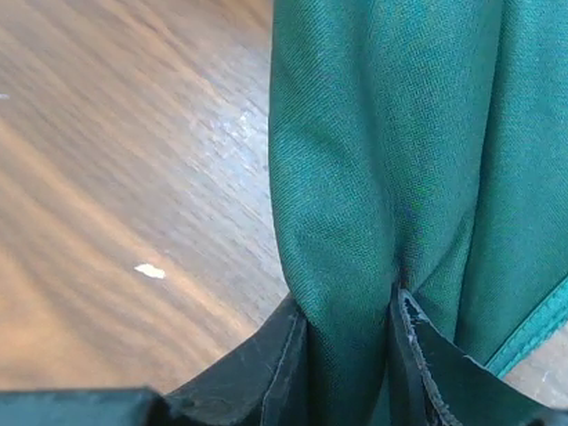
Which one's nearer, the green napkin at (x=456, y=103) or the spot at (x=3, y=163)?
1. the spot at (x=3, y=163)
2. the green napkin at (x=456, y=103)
2. the green napkin at (x=456, y=103)
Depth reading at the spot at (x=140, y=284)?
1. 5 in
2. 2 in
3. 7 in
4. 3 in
3. 7 in
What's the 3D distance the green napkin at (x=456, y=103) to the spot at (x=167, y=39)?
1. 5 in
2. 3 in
2. 3 in
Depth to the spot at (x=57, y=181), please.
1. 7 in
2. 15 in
1. 7 in
